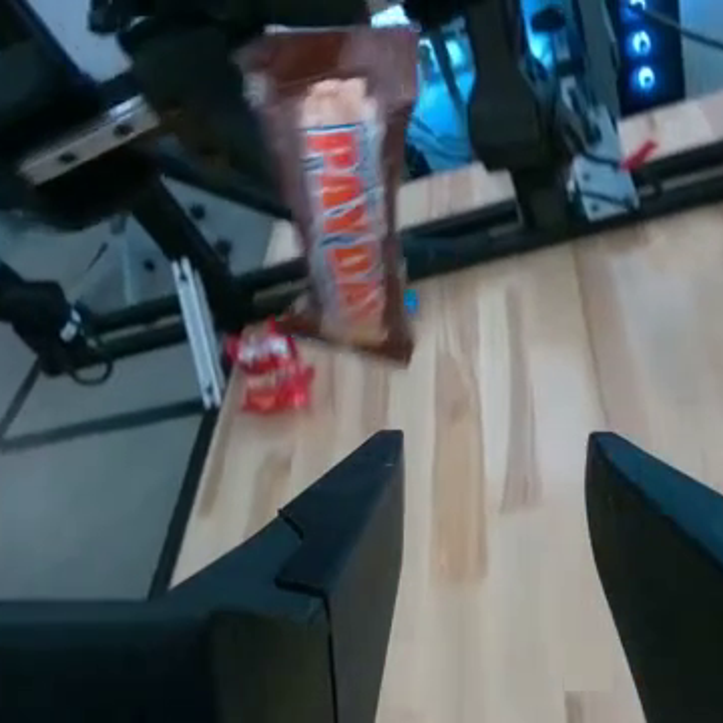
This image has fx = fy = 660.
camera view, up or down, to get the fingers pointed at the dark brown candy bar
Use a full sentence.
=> In my own camera frame, to point at the dark brown candy bar I have to go up.
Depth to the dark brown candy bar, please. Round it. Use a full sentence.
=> From the viewpoint of this photo, the dark brown candy bar is 7 in away.
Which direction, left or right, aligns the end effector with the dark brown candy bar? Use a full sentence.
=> From the hand's current position, the dark brown candy bar is to the left.
